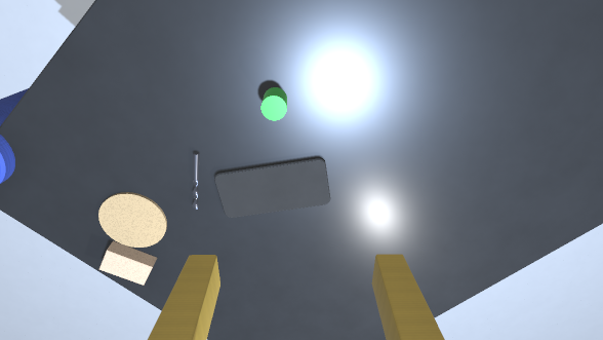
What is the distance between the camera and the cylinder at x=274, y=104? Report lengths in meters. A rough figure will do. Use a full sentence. The range from the camera to the cylinder at x=274, y=104 is 0.38 meters.
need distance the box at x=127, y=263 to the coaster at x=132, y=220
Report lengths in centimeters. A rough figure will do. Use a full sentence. The Euclidean distance from the box at x=127, y=263 to the coaster at x=132, y=220 measures 7 centimeters.
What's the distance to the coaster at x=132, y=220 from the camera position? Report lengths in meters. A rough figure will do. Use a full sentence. The coaster at x=132, y=220 has a depth from the camera of 0.48 meters.
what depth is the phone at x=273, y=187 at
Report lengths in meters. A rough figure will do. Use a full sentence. The estimated depth of the phone at x=273, y=187 from the camera is 0.46 meters.
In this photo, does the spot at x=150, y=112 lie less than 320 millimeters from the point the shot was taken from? No
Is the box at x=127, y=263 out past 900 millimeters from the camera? No
